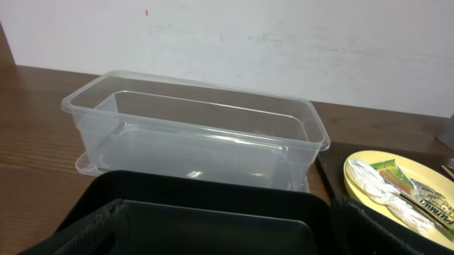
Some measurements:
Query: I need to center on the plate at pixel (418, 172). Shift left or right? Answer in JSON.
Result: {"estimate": "right"}
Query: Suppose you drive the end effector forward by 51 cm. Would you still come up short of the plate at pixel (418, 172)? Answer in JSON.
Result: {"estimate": false}
